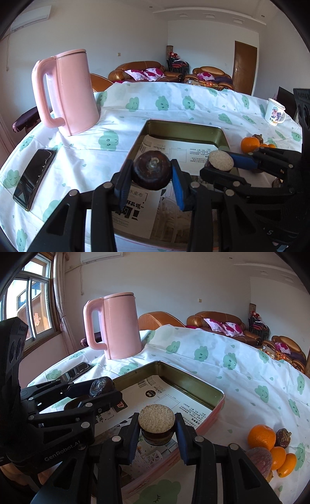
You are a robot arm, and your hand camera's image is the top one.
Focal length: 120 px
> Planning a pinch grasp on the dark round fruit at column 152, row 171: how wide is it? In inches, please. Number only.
1.4
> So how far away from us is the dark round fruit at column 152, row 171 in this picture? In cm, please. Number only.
10.0
